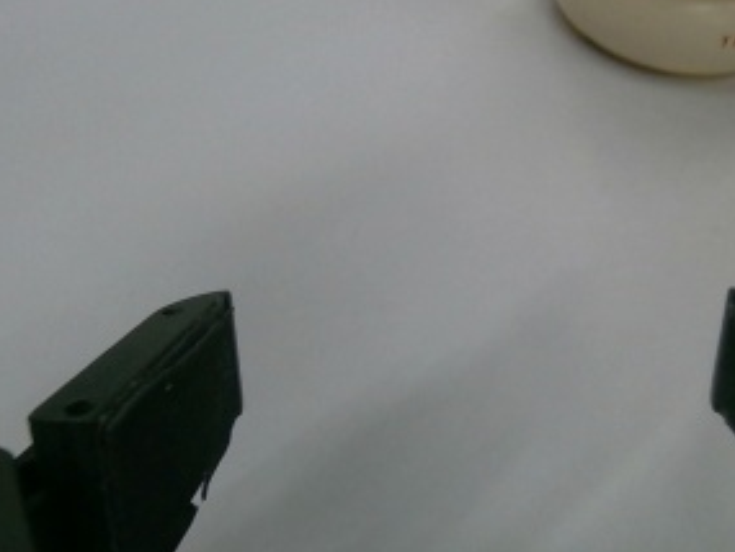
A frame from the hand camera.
pixel 475,290 range from camera ... 15.4 cm.
farther target (the cup located at 697,19, pixel 109,545) ... The cup located at 697,19.
depth of pixel 687,261 ... 15.6 cm.
pixel 568,514 depth ... 12.1 cm.
pixel 499,488 camera range ... 12.5 cm.
pixel 266,540 z-depth ... 12.2 cm.
